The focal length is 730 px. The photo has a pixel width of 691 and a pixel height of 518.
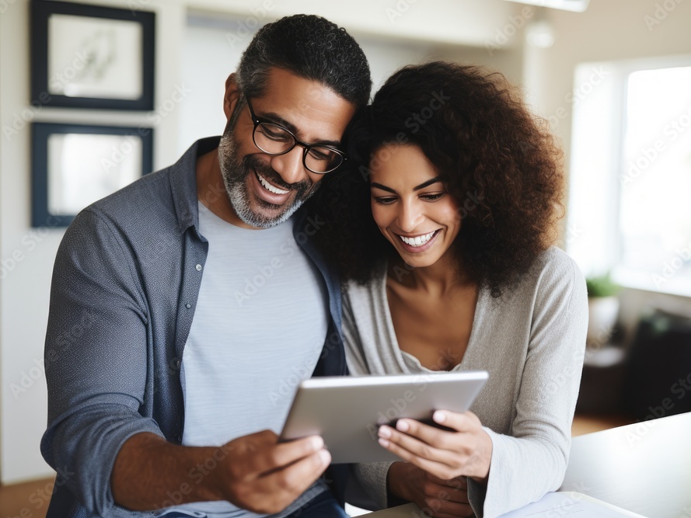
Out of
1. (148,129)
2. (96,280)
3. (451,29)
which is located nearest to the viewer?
(96,280)

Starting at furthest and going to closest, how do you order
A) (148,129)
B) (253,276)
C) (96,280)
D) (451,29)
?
(451,29) > (148,129) > (253,276) > (96,280)

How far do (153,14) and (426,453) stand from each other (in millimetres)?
3299

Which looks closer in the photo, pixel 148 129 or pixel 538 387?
pixel 538 387

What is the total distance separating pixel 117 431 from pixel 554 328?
942mm

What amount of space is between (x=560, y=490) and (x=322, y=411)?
736 mm

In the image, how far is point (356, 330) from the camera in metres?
1.90

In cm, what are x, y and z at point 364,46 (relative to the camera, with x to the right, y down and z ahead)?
(14, -151, 521)

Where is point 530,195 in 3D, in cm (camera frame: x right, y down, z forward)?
(45, -16, 179)

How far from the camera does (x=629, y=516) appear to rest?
54.6 inches

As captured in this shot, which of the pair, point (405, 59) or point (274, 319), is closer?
point (274, 319)

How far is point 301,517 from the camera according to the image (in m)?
1.72

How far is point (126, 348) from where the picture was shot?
4.97ft

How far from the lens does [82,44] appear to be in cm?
374

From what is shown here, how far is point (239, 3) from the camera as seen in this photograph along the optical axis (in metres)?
4.12

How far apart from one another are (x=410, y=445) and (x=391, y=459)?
20 centimetres

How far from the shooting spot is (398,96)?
1.72 m

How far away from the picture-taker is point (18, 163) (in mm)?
3677

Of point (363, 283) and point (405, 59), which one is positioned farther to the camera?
point (405, 59)

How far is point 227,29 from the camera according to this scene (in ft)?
15.1

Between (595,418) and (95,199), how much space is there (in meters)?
3.32

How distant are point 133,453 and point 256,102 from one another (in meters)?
0.85

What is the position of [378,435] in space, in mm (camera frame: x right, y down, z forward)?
(57, 309, 1285)
